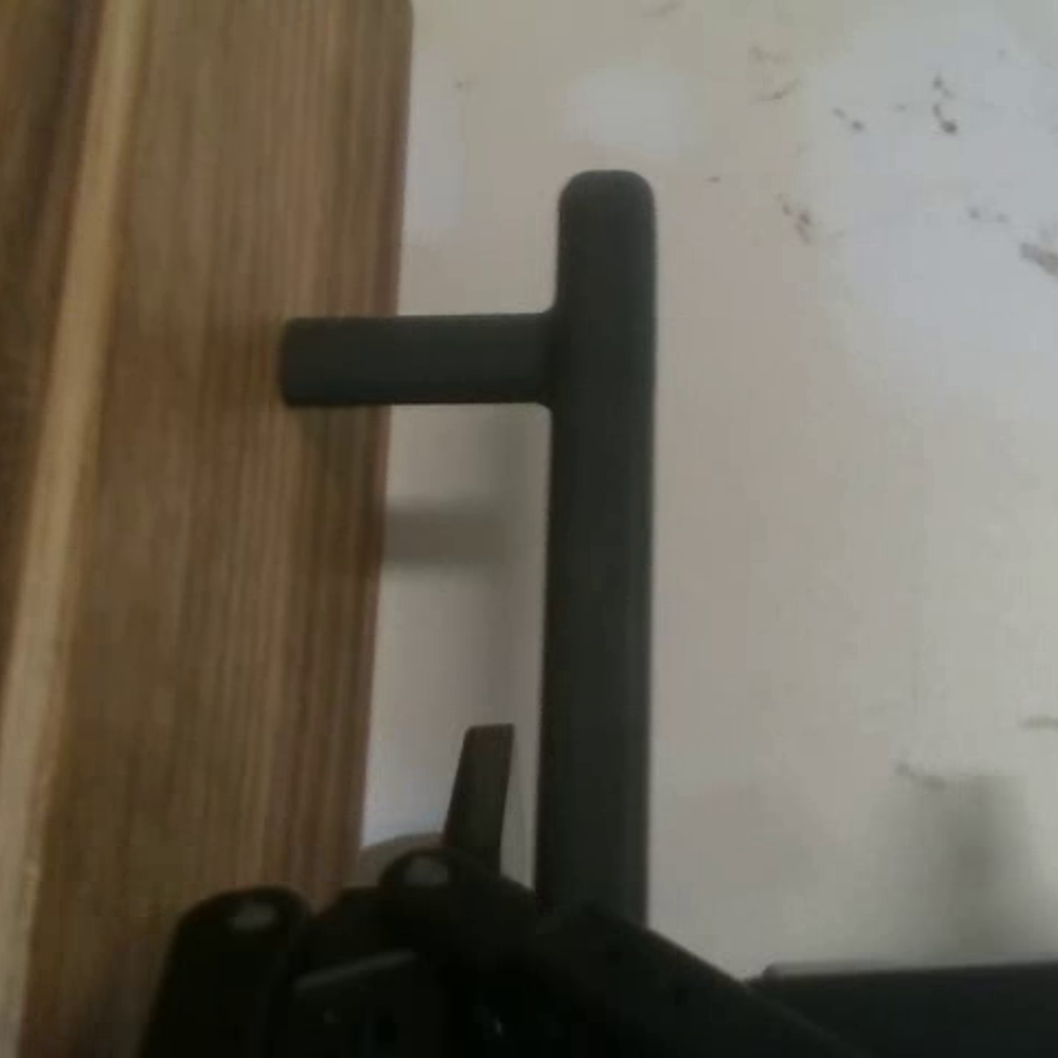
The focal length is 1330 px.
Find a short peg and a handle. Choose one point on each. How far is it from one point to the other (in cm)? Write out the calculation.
Short peg: pixel (417, 358), depth ≈ 19.4 cm
Handle: pixel (600, 549), depth ≈ 17.7 cm
Offset across the image ≈ 3.8 cm
Depth offset = 19.4 − 17.7 = 1.7 cm
Straight-line distance = √(offset across the image² + depth offset²) = √(3.8² + 1.7²) = 4.2 cm
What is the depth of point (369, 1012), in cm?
11.5
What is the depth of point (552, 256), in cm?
27.0
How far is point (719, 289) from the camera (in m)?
0.263
